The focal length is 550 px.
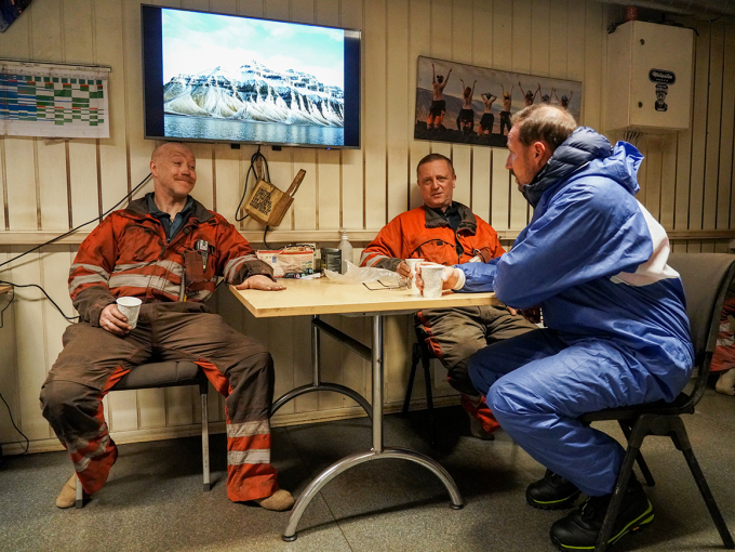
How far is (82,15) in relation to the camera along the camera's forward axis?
2.41 metres

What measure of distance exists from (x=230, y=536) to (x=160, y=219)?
1319mm

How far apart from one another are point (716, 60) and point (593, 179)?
2.98m

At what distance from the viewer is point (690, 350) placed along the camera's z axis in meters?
1.63

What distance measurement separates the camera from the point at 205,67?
2.54 m

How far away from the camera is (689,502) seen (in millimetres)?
2016

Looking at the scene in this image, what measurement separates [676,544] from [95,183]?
8.72ft

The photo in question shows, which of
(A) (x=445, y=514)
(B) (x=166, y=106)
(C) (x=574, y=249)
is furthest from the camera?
(B) (x=166, y=106)

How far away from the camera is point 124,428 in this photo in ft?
8.55

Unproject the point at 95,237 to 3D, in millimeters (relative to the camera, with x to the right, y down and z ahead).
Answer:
(-1125, -159, 2279)

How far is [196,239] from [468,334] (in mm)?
1251

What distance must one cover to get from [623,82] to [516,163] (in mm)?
1995

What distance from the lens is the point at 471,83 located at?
309cm

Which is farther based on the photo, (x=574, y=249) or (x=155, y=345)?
(x=155, y=345)

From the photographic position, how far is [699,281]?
1739mm

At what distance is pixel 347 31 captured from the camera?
2.76m

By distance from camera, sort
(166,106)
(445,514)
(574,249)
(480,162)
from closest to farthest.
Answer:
(574,249), (445,514), (166,106), (480,162)

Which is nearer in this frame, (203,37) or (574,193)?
(574,193)

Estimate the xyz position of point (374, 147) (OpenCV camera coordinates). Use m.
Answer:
(0.04, -0.68, 2.93)

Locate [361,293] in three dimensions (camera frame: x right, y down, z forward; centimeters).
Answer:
(-2, 6, 180)

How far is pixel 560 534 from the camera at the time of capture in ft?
5.58

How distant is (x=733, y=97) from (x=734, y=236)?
3.13ft

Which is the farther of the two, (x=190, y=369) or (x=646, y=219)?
(x=190, y=369)
